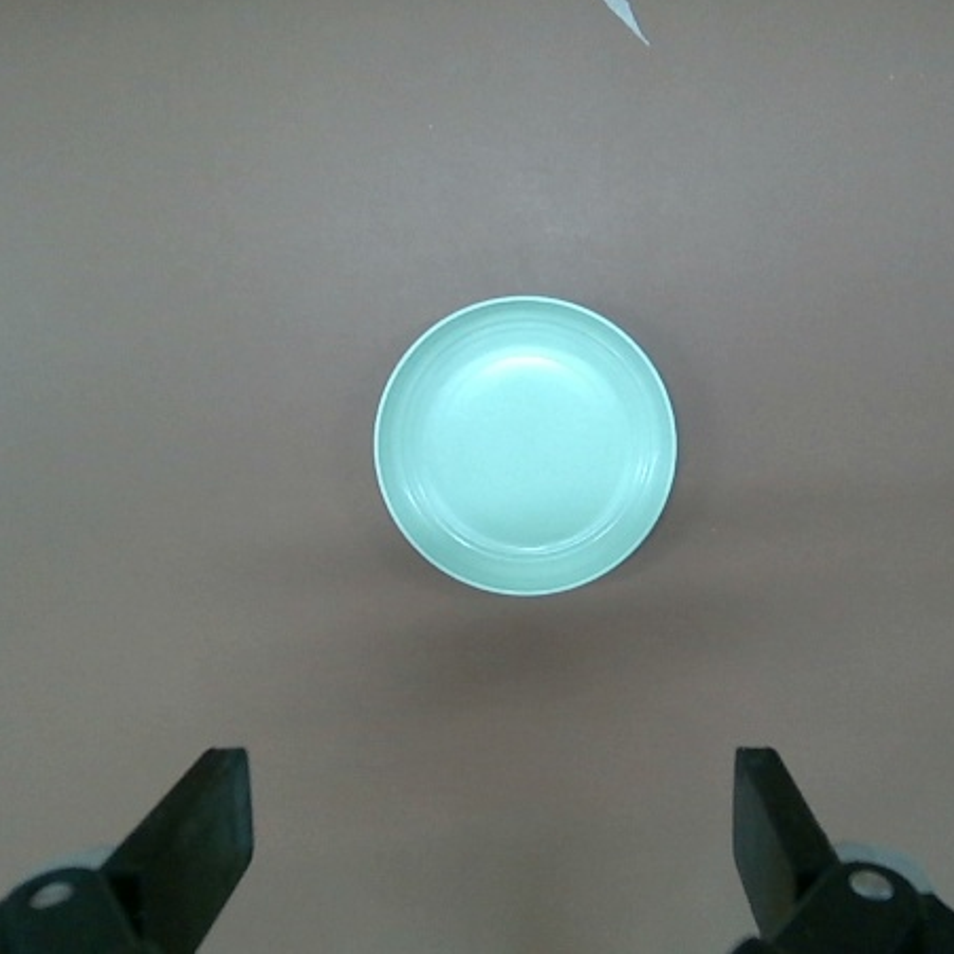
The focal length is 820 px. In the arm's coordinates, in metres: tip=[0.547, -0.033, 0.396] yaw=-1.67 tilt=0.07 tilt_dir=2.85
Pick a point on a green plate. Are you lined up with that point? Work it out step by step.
Green plate: at (525, 443)
Where the gripper would land: (539, 454)
Gap right in the picture: about -0.010 m
Gap up in the picture: about 0.008 m
Picture right, in the arm's axes = (cos(yaw), sin(yaw)) = (cos(-1.67), sin(-1.67)) = (-0.099, -0.995)
Picture up, in the arm's axes = (-sin(yaw), cos(yaw)) = (0.995, -0.099)
Move = gap right * picture right + gap up * picture up = -0.010 * (-0.099, -0.995) + 0.008 * (0.995, -0.099) = (0.009, 0.009) m
Goal = tip + move = (0.547, -0.033) + (0.009, 0.009) = (0.556, -0.024) m
Distance to move = sqrt(0.009^2 + 0.009^2) = 0.013 m
Lined up (within 0.02 m)? 0.013 < 0.02, so yes
